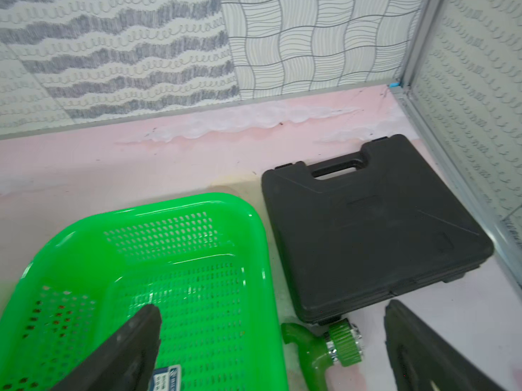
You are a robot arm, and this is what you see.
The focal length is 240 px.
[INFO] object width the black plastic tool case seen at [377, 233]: 23 centimetres
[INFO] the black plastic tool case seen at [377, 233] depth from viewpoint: 28 centimetres
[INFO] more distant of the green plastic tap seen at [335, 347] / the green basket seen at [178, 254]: the green basket
